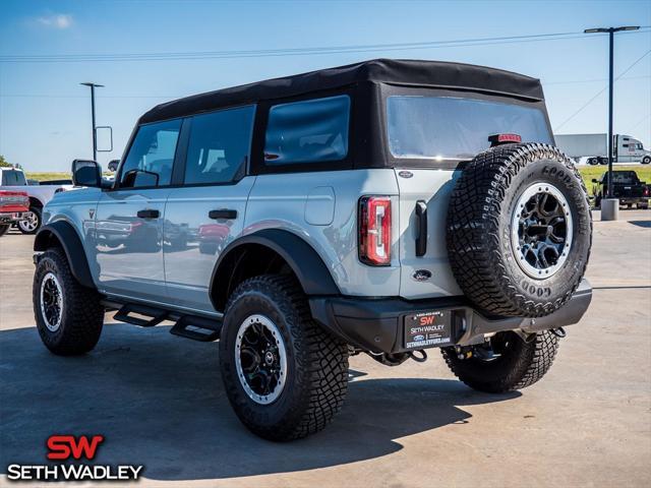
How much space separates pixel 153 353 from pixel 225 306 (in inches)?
82.9

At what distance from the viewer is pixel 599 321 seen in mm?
8086

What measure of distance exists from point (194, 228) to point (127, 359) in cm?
198

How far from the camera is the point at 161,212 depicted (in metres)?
5.41

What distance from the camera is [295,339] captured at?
13.4 feet

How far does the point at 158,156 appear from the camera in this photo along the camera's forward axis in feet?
18.9

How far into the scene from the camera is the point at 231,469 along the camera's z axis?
154 inches

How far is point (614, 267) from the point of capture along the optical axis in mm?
13039

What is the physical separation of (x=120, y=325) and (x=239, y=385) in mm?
4036

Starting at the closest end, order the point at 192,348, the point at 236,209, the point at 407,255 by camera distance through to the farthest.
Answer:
the point at 407,255, the point at 236,209, the point at 192,348

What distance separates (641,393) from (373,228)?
2.68 metres

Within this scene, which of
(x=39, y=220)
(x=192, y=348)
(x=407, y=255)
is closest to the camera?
(x=407, y=255)

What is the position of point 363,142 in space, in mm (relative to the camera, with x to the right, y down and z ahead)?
(200, -532, 4023)

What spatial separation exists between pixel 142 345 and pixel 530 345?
12.0ft

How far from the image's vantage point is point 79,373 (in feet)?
19.5

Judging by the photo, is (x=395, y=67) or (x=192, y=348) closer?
(x=395, y=67)

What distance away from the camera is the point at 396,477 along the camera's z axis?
3783 millimetres

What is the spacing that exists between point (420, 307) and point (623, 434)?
154cm

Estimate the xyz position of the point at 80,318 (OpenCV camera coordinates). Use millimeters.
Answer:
(-2032, 621, 6359)

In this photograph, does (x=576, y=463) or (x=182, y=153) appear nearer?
(x=576, y=463)

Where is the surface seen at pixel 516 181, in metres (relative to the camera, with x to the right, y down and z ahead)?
(0.96, -0.31, 3.84)

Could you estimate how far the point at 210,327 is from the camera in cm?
502

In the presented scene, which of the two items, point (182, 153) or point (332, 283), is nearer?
point (332, 283)
